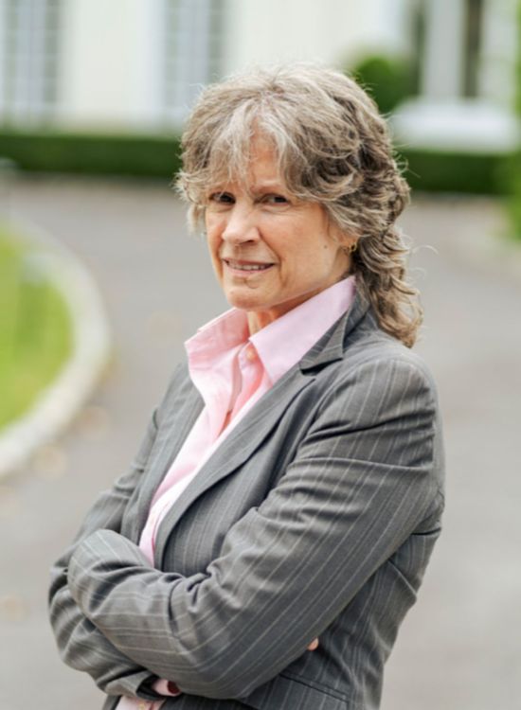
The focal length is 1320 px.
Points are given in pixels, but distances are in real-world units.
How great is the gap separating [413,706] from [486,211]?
1434 centimetres

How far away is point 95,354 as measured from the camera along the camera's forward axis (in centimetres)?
988

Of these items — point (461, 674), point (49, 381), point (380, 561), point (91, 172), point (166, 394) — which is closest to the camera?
point (380, 561)

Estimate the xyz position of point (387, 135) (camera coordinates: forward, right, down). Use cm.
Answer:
(233, 22, -39)

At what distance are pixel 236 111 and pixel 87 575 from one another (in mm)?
847

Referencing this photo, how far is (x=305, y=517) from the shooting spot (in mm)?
2109

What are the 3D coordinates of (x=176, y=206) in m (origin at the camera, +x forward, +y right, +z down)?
(18.91, -1.20, -2.12)

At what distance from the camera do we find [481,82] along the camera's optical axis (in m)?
21.6

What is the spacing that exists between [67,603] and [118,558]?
198mm

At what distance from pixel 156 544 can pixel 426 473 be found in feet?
1.62

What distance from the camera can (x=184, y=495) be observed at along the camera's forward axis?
89.5 inches

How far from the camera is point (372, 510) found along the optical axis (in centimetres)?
211

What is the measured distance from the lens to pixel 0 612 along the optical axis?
5801mm

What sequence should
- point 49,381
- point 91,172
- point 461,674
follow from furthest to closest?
point 91,172, point 49,381, point 461,674

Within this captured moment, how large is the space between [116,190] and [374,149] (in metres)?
18.3

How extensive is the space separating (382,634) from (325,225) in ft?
2.33

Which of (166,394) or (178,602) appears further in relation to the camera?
(166,394)

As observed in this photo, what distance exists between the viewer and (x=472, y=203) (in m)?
19.2

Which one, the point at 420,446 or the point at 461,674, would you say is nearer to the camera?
the point at 420,446

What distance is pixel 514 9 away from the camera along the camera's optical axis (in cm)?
1536

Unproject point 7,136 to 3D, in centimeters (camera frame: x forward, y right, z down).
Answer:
(2114, -404, -349)

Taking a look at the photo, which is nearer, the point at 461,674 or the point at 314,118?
the point at 314,118

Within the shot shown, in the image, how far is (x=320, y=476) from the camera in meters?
2.12
